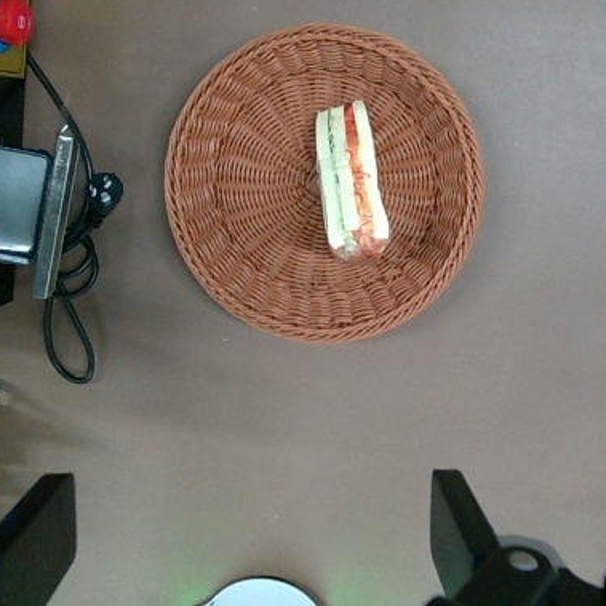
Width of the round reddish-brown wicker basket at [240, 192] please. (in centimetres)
29.1cm
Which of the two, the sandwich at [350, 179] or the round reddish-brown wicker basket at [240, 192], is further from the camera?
The round reddish-brown wicker basket
